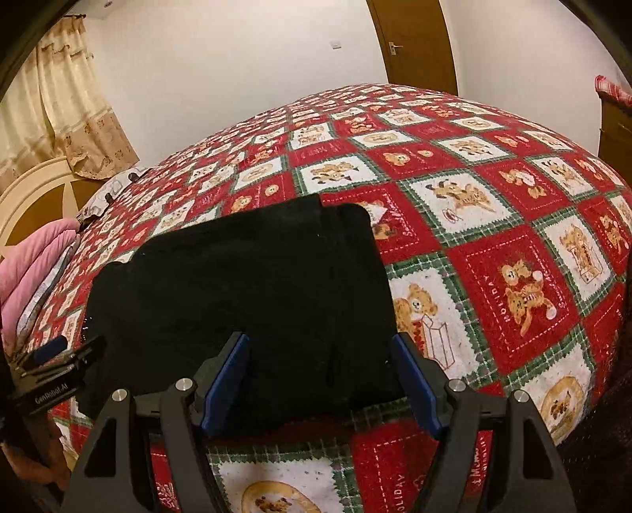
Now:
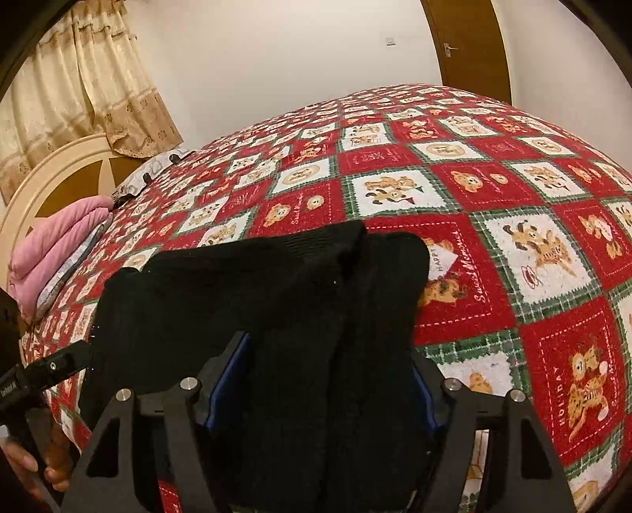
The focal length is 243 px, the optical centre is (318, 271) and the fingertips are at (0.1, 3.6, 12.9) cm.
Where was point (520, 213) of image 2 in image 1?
[441, 175]
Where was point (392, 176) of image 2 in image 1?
[333, 163]
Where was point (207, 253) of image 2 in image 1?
[193, 230]
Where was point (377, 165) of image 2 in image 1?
[321, 157]
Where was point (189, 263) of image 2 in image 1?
[178, 240]
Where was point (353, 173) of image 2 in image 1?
[301, 164]
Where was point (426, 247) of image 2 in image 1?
[363, 207]
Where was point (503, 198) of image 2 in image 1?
[427, 167]
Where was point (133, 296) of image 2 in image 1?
[122, 288]
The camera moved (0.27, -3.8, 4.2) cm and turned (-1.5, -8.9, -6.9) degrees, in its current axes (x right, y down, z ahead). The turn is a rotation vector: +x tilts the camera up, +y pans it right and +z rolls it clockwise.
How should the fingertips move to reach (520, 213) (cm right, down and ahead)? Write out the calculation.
Match in image 1: (441, 175)
Lens distortion: significant, but it mostly cancels in the depth
Corrected for the turn = (441, 175) rotated by (1.5, 8.9, 6.9) degrees = (507, 177)
Shift in y = 177 - 213 = -36 px
Pixels from centre = 177 - 271 = -94 px
Depth = (focal length * move down - pixels from centre * move ahead) / shift = (243 * (-3.8) - (-94) * 4.2) / (-36) = (-923.4 - (-394.8)) / (-36) = -528.6 / (-36) = 14.7 cm
Right of the camera ~ 16.9 cm
Down from the camera ~ -4.9 cm
From the fingertips = (right, down, depth) - fingertips = (16.9, -4.9, 14.7) - (0.1, 3.6, 12.9) = (16.8, -8.5, 1.8) cm
Between the fingers? no
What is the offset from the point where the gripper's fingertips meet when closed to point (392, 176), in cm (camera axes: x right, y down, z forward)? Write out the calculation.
Match in image 1: (333, 163)
Lens distortion: small
Corrected for the turn = (333, 163) rotated by (1.5, 8.9, 6.9) degrees = (386, 157)
Shift in y = 157 - 176 = -19 px
Pixels from centre = 157 - 271 = -114 px
Depth = (focal length * move down - pixels from centre * move ahead) / shift = (243 * (-3.8) - (-114) * 4.2) / (-19) = (-923.4 - (-478.8)) / (-19) = -444.6 / (-19) = 23.4 cm
Right of the camera ~ 7.7 cm
Down from the camera ~ -10.0 cm
From the fingertips = (right, down, depth) - fingertips = (7.7, -10.0, 23.4) - (0.1, 3.6, 12.9) = (7.6, -13.6, 10.5) cm
Between the fingers? no
